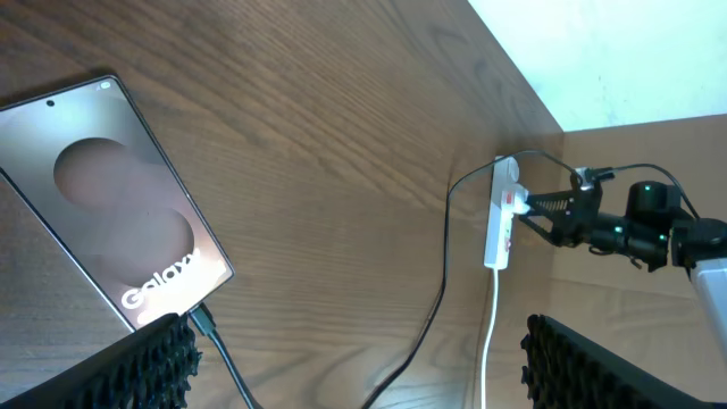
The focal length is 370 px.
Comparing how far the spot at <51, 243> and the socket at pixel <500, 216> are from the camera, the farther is the socket at pixel <500, 216>.
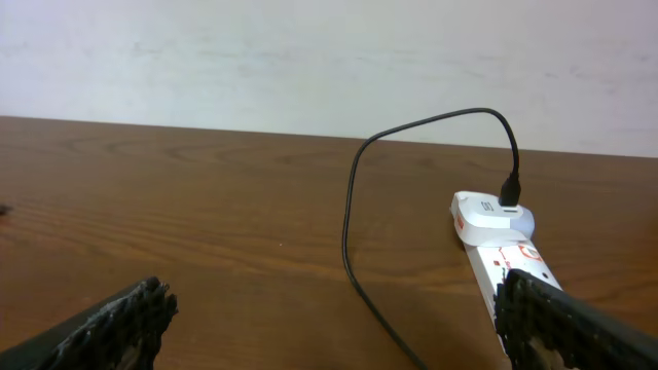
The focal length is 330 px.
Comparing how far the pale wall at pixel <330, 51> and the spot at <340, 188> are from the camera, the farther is the pale wall at pixel <330, 51>.
